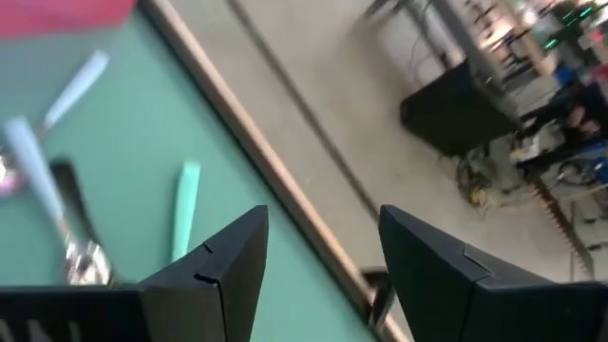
Of the two, the spot at 535,171 and the spot at 119,143, which is closest to the camera?
=> When the spot at 535,171 and the spot at 119,143 are compared by distance to the camera, the closer is the spot at 119,143.
For this image, determine the depth of the spot at 508,107. A rough figure will do.
=> The depth at the spot at 508,107 is 2.1 metres.
what's the real distance the spot at 373,27 to the spot at 254,184
A rough figure will do.
=> The Euclidean distance from the spot at 373,27 to the spot at 254,184 measures 2.7 metres.
Estimate the distance between the camera and the spot at 570,262. A rough figure will do.
=> The camera is separated from the spot at 570,262 by 3.2 metres.
Estimate how far the spot at 535,171 lies from the spot at 508,107 in the physical scene. A rough figure will do.
=> Measured in 3D, the distance from the spot at 508,107 to the spot at 535,171 is 1.3 metres.
Estimate the camera's range to the spot at 373,27. A rough figure will do.
=> The camera is separated from the spot at 373,27 by 2.6 metres.
Which object, the spot at 254,184 or the spot at 581,153, has more distance to the camera?
=> Between the spot at 254,184 and the spot at 581,153, the more distant from the lens is the spot at 581,153.
Can you estimate how far the spot at 570,262 is from the spot at 119,143? A rough figure will do.
=> The straight-line distance between the spot at 119,143 and the spot at 570,262 is 4.3 metres.
